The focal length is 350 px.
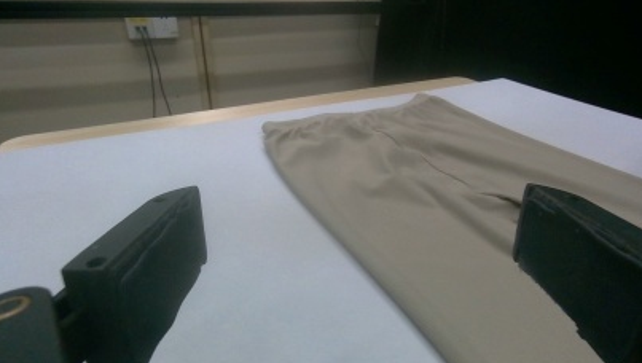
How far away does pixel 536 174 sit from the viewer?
13.45 inches

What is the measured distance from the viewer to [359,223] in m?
0.27

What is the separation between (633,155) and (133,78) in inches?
56.68

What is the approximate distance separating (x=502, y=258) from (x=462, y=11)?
4.184 ft

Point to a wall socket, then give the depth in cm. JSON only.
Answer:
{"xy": [152, 27], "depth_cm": 124.1}

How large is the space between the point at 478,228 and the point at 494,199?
4.4 cm

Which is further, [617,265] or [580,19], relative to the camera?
[580,19]

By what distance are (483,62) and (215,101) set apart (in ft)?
3.57

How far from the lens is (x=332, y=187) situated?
30.8cm

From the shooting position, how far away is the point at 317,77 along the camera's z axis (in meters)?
1.72

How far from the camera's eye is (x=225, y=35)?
4.587ft

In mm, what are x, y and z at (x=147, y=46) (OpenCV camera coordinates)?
(-640, -497, 1263)

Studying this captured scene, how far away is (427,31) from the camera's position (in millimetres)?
1413

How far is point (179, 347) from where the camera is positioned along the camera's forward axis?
17.7 centimetres

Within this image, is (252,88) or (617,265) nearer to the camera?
(617,265)

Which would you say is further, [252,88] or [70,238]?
[252,88]

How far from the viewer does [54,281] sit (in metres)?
0.21

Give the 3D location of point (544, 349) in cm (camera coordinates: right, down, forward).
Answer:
(12.0, 9.1, 18.5)
